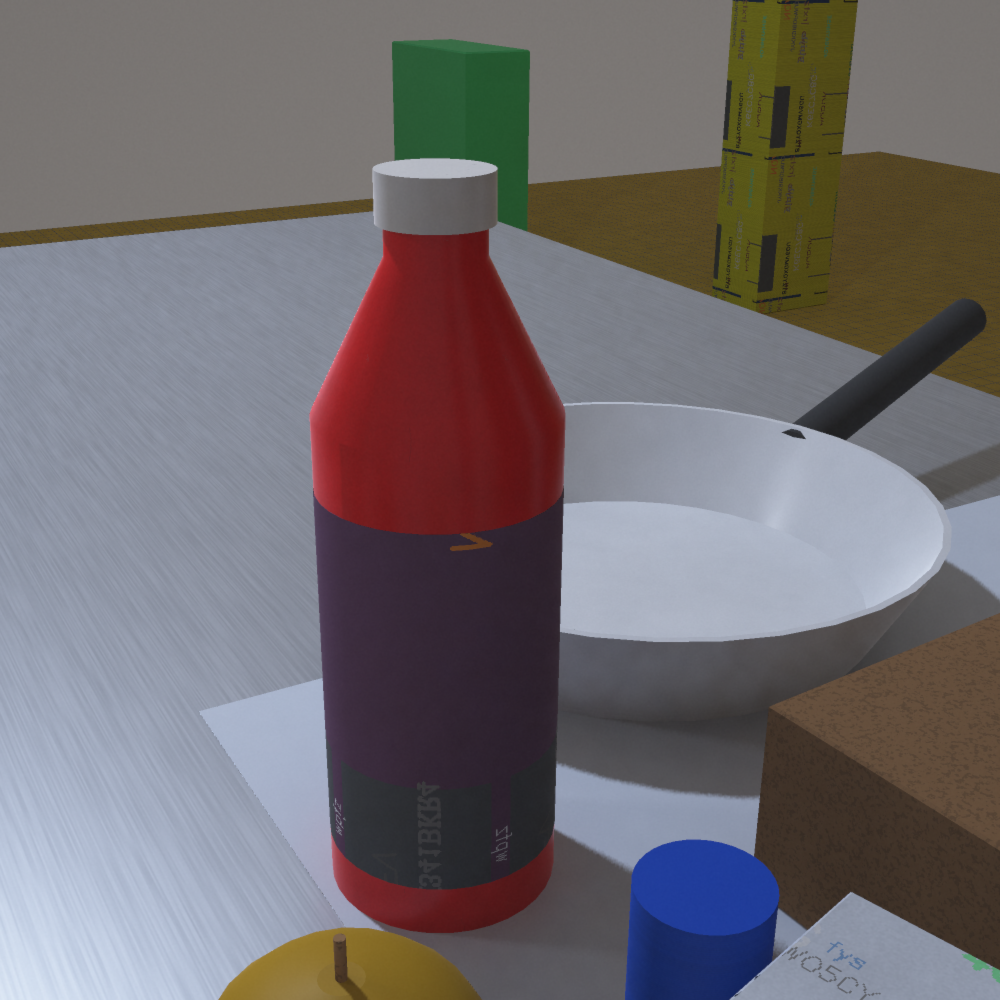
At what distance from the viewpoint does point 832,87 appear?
11.380ft

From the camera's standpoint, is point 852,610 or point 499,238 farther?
point 499,238

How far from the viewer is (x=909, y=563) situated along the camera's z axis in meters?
0.53

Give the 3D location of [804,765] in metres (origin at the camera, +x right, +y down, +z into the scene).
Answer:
(0.081, 0.071, 0.356)

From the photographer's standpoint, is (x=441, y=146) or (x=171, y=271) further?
(x=441, y=146)

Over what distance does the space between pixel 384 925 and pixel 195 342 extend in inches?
23.61

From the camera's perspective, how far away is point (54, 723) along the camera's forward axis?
0.47 metres

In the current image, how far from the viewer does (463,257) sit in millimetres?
317

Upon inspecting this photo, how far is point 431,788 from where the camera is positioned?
13.77 inches

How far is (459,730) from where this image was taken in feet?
1.13

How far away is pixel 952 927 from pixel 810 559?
271mm

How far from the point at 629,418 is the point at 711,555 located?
0.09 m

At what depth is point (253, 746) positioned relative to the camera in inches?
17.82

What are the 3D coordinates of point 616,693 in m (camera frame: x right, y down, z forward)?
(0.040, 0.066, 0.457)

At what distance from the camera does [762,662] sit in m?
0.45

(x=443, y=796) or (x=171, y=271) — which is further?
(x=171, y=271)

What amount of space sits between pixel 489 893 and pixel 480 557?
103 mm

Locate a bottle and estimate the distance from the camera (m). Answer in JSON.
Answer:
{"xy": [439, 570], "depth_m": 0.325}
